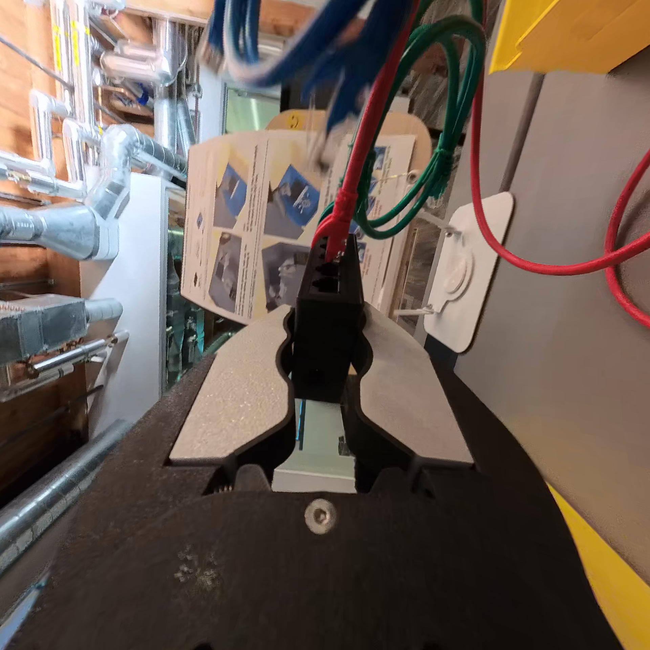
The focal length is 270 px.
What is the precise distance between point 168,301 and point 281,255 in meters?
3.600

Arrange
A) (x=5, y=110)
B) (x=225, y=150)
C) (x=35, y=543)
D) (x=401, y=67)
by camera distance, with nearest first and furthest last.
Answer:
(x=401, y=67), (x=225, y=150), (x=5, y=110), (x=35, y=543)

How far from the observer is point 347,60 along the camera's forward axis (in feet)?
0.206

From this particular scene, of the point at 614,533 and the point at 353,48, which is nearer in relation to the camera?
the point at 353,48

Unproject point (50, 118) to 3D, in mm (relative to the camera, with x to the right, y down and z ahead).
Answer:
(-2049, -1542, 2039)

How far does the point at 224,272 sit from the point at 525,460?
0.467 meters

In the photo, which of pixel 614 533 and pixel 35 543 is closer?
pixel 614 533

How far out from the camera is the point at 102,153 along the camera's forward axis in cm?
219.2

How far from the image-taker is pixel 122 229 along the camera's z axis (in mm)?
2534

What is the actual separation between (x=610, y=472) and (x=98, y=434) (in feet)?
12.238

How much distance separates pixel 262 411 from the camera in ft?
0.241

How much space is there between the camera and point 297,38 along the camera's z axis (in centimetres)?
6.8

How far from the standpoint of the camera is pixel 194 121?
346.1 centimetres

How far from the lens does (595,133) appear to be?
0.254m

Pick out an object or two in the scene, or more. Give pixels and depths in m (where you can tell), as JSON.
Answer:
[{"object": "coiled blue ethernet cord", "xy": [281, 45]}, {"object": "silver metal pipes", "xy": [70, 218], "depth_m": 2.066}]

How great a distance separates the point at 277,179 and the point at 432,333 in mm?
365

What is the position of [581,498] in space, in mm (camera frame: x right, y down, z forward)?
(205, 138, 218)

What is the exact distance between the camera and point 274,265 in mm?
414
